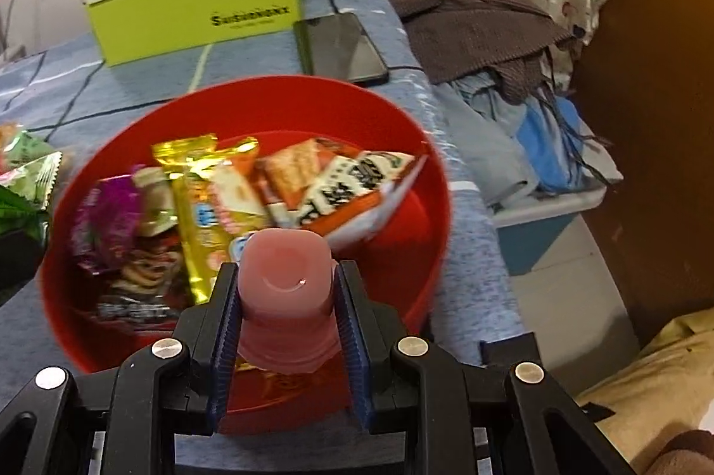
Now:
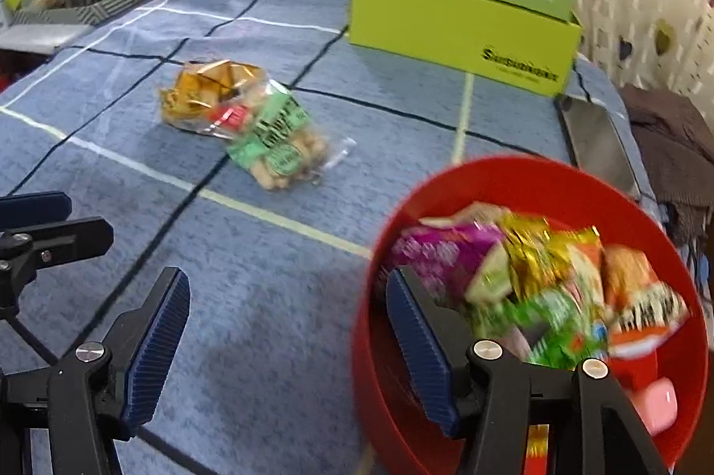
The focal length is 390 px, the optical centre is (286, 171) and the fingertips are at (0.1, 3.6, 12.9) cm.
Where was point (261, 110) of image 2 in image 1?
[10, 152]
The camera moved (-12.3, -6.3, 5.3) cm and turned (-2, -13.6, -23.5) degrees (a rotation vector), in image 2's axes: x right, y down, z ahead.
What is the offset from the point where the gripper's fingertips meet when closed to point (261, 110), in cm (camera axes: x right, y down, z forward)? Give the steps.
Match in image 1: (10, 152)
Lens distortion: too large to triangulate
Depth ≈ 26.5 cm
Right of the camera = (x − centre x) × depth / focal length = (261 − 286) × 26.5 / 390 = -1.7 cm
Down from the camera = (y − centre y) × depth / focal length = (110 − 171) × 26.5 / 390 = -4.1 cm
Offset = (right, down, depth) − fingertips = (-1.7, -4.1, 26.5) − (0.1, 3.6, 12.9) = (-1.8, -7.7, 13.6) cm
Is that point where the fingertips would close? no
